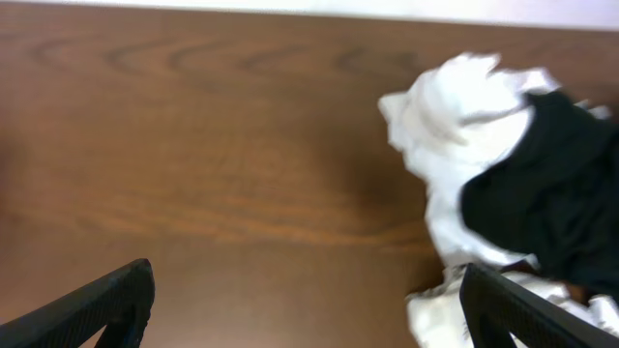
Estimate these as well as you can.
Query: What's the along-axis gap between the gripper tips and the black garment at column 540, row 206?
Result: 19.6 centimetres
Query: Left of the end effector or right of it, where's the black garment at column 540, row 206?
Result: right
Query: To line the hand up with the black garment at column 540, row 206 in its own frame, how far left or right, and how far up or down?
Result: right 23.0 centimetres / down 8.7 centimetres
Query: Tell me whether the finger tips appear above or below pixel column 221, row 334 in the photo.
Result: above
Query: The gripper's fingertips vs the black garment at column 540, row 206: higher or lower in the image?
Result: lower
